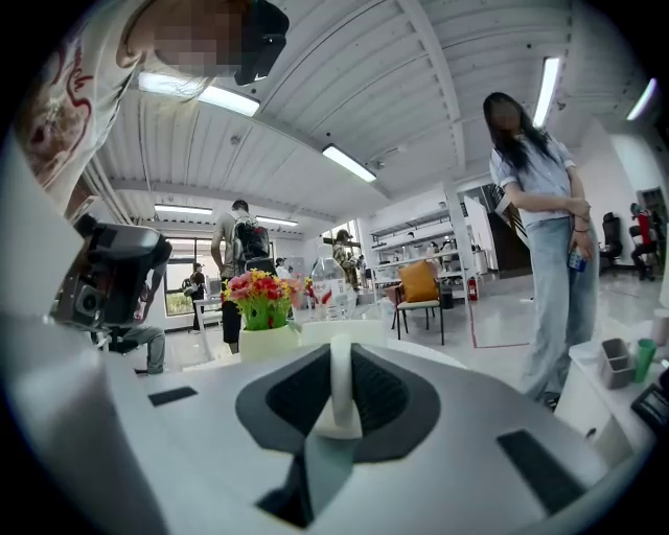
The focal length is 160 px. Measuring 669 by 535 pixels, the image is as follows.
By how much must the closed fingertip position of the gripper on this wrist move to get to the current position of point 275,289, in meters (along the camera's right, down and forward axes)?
(-0.104, -0.013, 0.154)

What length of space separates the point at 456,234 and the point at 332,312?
3419mm

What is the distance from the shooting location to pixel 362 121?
177.1 cm

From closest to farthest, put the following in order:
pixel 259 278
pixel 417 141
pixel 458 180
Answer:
pixel 259 278, pixel 417 141, pixel 458 180

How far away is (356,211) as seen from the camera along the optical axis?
4.71 m

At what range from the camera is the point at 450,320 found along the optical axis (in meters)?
1.96

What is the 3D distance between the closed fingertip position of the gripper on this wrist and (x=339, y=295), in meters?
0.19

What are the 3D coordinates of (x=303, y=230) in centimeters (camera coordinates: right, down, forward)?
(-123.0, -125.6, 528.5)

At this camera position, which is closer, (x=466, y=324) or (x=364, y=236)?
(x=466, y=324)

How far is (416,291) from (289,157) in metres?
2.81

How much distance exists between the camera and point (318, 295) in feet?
0.99

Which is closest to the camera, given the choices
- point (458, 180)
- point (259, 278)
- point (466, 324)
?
point (259, 278)

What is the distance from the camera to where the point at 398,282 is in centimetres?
358.5

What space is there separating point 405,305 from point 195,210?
4.07 meters

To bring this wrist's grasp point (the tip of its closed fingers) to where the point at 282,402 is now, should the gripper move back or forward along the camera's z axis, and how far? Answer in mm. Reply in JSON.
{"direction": "back", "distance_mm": 47}

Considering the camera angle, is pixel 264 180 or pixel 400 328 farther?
pixel 264 180

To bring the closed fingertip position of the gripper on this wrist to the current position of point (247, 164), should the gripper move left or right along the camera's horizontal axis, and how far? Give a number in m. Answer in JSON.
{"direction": "left", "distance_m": 1.579}

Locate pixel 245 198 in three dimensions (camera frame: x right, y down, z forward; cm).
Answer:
(-210.5, -153.9, 306.1)

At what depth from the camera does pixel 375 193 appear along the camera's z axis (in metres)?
3.92

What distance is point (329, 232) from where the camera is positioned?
17.657 ft

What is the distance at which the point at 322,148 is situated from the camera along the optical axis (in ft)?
6.81

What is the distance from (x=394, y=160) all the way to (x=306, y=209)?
261.6 centimetres

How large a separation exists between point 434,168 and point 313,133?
9.061 feet

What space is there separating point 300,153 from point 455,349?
335.8cm

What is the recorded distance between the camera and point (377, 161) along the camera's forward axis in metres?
2.30

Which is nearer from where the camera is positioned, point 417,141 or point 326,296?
point 326,296

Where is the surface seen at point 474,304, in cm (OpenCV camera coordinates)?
(246.0, 69.1, 233.5)
